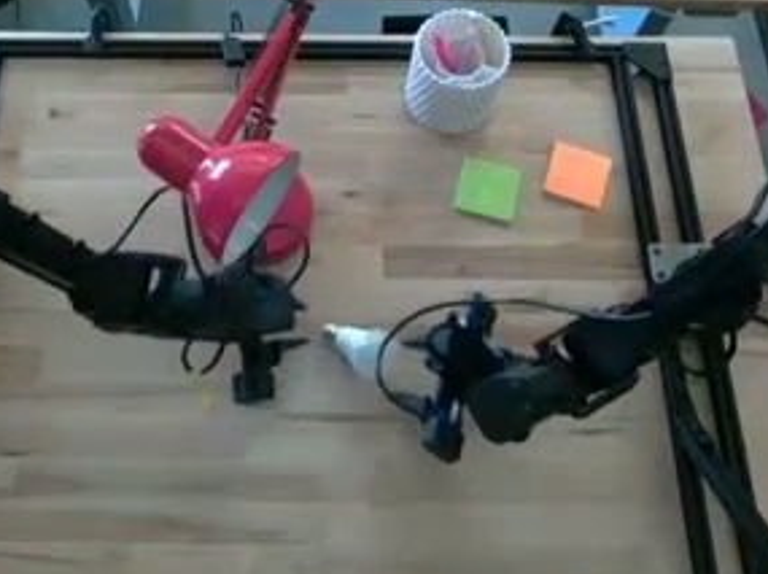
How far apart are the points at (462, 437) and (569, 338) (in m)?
0.165
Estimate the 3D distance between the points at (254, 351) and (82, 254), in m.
0.245
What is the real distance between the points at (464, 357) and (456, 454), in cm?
10.6
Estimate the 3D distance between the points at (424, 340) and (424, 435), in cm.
12.0
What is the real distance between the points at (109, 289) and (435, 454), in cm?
36.7
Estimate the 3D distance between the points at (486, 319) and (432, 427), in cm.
14.0
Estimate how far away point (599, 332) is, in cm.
80.1
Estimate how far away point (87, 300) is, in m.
0.819
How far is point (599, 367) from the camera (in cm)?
80.5
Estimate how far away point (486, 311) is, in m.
0.950
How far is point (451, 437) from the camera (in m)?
0.880
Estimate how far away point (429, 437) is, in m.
0.875
